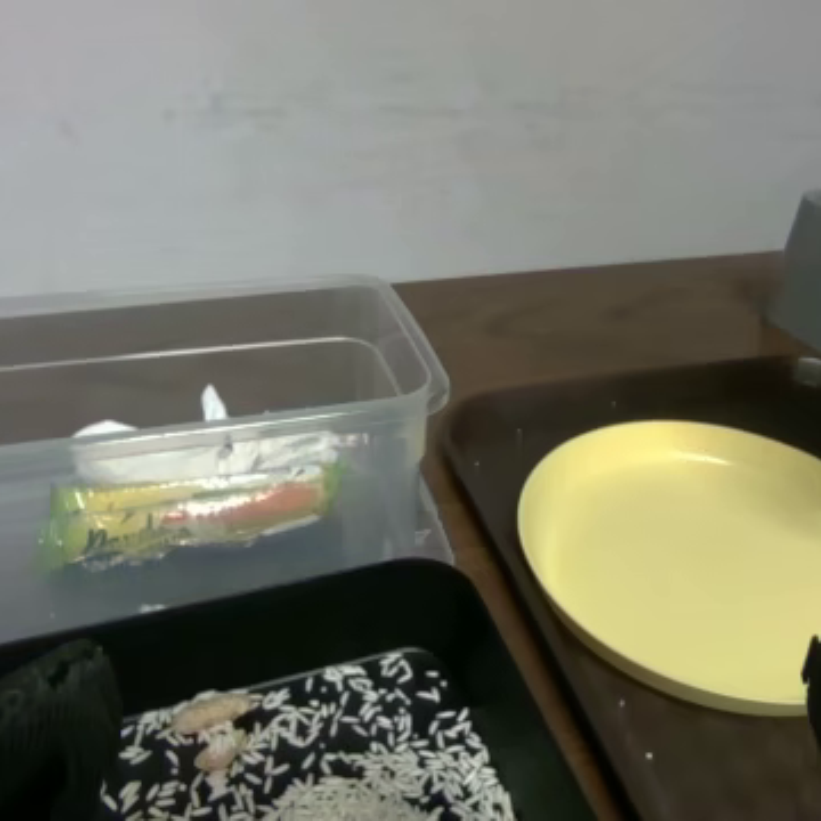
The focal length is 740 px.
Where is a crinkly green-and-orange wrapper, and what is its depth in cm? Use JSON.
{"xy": [119, 523], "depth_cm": 25.8}
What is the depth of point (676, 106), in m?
0.626
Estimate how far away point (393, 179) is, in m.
0.579
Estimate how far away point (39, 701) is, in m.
0.084
